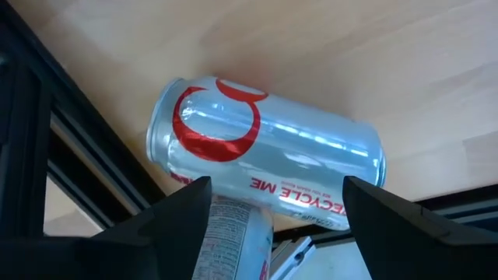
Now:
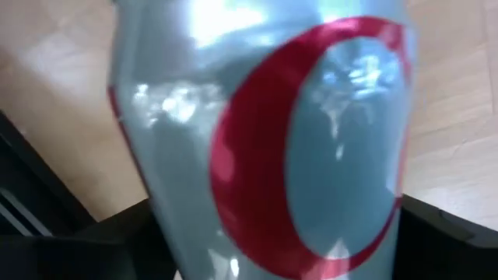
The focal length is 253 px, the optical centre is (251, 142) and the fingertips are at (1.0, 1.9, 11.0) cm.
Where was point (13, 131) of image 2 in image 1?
[58, 66]
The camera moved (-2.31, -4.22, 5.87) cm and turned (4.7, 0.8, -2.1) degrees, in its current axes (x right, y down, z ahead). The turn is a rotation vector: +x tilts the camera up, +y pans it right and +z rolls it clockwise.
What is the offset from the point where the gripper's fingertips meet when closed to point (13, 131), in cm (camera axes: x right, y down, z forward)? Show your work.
In image 1: (58, 66)
Lens distortion: small
Corrected for the turn = (58, 66) rotated by (-4.7, -0.8, 2.1) degrees = (59, 81)
Disparity in y = 81 - 131 = -50 px
Pixels from centre = 81 - 142 = -61 px
Depth = (focal length * move down - pixels from centre * move ahead) / disparity = (253 * (-4.22) - (-61) * 5.87) / (-50) = (-1067.66 - (-358.07)) / (-50) = -709.59 / (-50) = 14.2 cm
Right of the camera ~ -13.6 cm
Down from the camera ~ -0.6 cm
From the fingertips = (right, down, depth) - fingertips = (-13.6, -0.6, 14.2) - (1.0, 1.9, 11.0) = (-14.6, -2.5, 3.2) cm
Between the fingers? no
